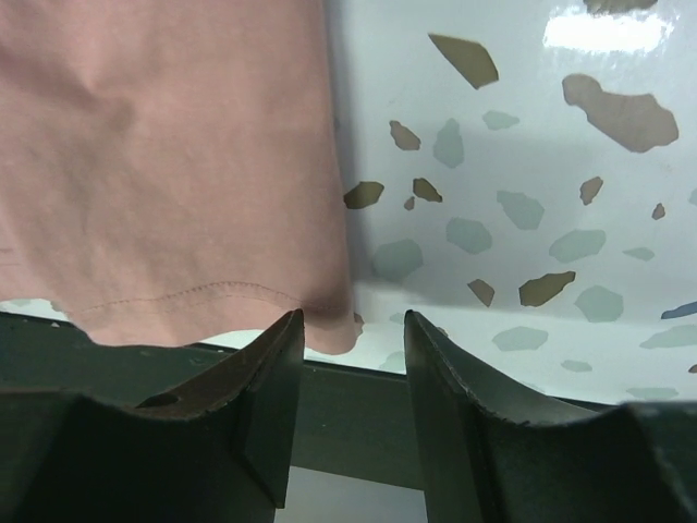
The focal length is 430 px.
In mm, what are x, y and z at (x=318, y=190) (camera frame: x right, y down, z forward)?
(-11, -23, 127)

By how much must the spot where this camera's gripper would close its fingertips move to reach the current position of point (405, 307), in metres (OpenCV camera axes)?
(0.020, -0.003, 0.012)

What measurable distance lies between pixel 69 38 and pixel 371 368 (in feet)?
0.513

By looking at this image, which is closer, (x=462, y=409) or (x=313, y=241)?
(x=462, y=409)

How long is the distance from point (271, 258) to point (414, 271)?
4.9cm

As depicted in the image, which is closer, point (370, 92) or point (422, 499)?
point (370, 92)

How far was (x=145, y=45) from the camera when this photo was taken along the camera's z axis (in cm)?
10.6

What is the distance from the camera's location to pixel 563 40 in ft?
0.304

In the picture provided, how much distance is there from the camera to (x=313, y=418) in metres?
0.227

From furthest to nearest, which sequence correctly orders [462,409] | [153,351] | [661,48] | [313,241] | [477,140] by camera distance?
[153,351], [313,241], [477,140], [661,48], [462,409]

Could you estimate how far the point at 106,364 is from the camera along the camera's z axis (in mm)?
235

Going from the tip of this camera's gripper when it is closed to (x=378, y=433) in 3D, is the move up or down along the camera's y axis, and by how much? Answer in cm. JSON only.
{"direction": "down", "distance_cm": 6.8}

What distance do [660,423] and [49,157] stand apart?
5.77 inches

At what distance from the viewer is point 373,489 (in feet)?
0.906

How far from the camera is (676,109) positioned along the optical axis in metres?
0.098

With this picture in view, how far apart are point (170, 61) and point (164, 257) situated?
2.57 inches

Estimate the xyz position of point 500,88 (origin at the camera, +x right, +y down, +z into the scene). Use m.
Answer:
(0.034, -0.043, 0.102)

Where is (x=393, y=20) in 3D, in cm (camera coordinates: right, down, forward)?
(0.8, -5.6, 9.6)

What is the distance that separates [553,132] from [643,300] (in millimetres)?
70

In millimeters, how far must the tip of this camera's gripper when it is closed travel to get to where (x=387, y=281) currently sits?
18

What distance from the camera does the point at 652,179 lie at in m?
0.110

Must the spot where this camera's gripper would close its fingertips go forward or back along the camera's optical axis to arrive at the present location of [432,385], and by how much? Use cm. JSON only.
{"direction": "back", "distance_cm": 5.5}

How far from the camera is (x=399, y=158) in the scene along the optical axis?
12.0 centimetres

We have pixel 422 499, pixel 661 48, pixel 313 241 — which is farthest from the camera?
pixel 422 499

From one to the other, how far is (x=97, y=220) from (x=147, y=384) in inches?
5.42

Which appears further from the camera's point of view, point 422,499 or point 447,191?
point 422,499

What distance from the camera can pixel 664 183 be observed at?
0.361ft
